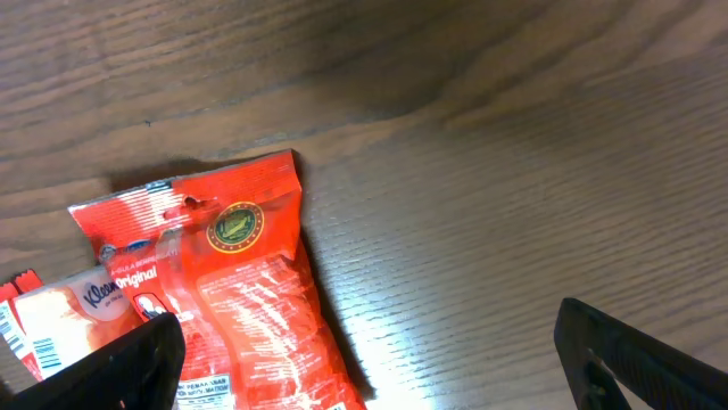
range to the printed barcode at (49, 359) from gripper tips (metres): 0.155
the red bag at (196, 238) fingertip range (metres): 0.119
